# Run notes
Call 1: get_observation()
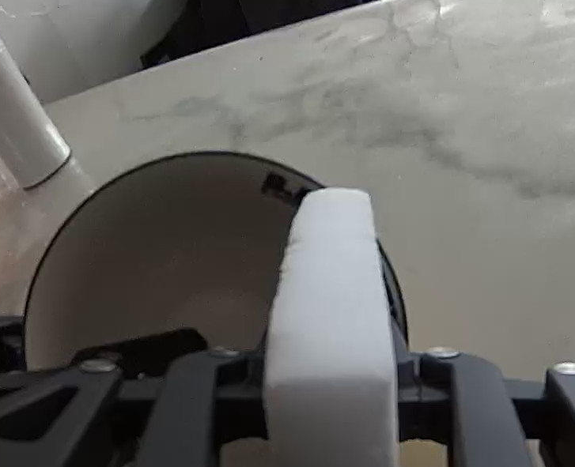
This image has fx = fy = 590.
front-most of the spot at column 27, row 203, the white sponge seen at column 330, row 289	The white sponge seen at column 330, row 289.
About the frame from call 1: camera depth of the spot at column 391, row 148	33 cm.
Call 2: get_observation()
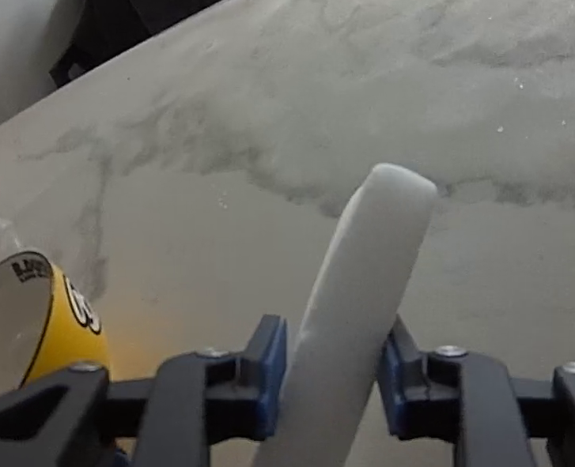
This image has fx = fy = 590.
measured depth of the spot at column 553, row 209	21 cm.
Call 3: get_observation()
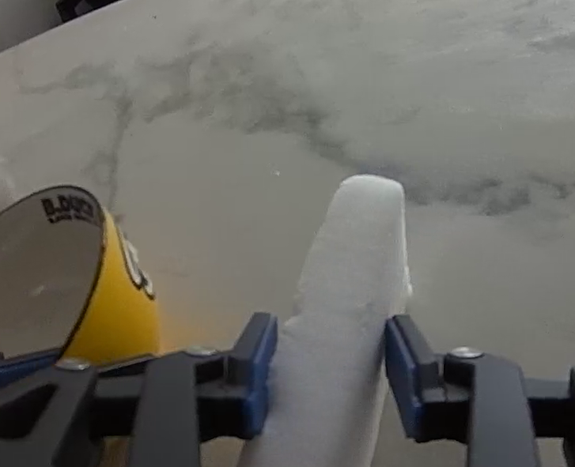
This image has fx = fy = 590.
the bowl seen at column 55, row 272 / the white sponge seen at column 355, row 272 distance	15 cm.
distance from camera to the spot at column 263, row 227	26 cm.
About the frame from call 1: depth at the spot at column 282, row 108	43 cm.
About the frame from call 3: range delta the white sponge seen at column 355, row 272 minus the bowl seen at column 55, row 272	-9 cm.
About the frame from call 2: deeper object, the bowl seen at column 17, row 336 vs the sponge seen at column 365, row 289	The bowl.
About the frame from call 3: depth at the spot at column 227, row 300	24 cm.
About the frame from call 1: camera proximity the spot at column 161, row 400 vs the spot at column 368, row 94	The spot at column 161, row 400.
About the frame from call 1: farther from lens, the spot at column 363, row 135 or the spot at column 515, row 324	The spot at column 363, row 135.
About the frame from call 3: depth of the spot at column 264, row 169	29 cm.
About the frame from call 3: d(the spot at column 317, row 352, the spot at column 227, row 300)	12 cm.
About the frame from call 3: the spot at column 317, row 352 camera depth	13 cm.
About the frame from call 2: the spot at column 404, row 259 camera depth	12 cm.
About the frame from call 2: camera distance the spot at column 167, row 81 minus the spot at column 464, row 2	17 cm.
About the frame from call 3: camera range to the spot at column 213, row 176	30 cm.
